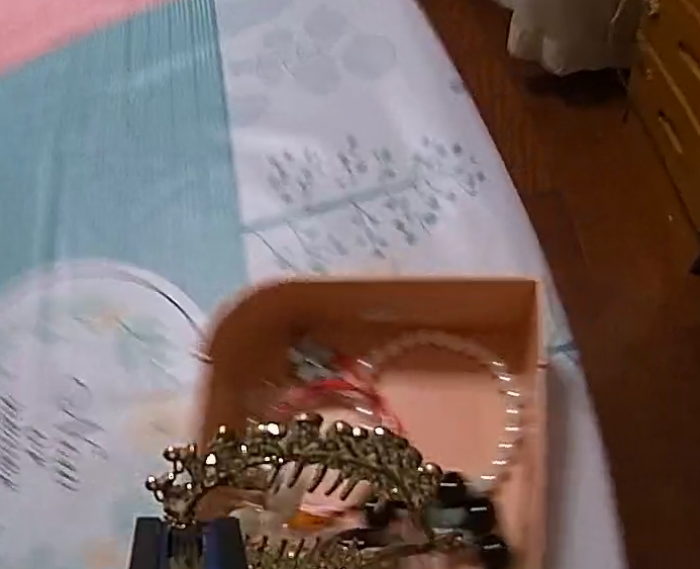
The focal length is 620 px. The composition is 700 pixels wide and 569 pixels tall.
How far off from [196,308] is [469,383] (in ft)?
0.445

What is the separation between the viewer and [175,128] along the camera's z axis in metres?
0.360

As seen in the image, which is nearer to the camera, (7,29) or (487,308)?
(487,308)

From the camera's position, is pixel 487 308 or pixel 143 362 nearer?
pixel 487 308

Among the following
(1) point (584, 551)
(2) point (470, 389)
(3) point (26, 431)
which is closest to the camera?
(1) point (584, 551)

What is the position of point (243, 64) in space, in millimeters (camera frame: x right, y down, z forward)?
(-61, -143, 378)

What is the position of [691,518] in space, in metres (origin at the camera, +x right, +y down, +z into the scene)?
(0.543, 0.316, 0.792)

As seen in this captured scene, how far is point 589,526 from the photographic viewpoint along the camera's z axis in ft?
0.738

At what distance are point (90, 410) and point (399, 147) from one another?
210mm

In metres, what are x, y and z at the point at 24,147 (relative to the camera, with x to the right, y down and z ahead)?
(-0.220, -0.103, 0.382)

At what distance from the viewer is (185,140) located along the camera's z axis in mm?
354

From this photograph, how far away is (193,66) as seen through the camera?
1.268ft

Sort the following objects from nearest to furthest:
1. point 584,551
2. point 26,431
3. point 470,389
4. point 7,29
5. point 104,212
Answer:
point 584,551
point 470,389
point 26,431
point 104,212
point 7,29

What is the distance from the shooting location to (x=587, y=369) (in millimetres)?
921

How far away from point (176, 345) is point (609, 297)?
0.861m

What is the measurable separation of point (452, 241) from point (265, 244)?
0.304ft

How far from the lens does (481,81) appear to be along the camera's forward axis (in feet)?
4.010

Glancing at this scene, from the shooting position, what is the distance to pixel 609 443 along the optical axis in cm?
86.2

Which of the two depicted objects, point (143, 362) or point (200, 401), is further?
point (143, 362)

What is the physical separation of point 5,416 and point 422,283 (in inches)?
8.80

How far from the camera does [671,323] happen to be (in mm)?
940

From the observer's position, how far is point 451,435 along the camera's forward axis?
24.9 centimetres

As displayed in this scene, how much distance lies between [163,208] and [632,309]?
2.811 ft
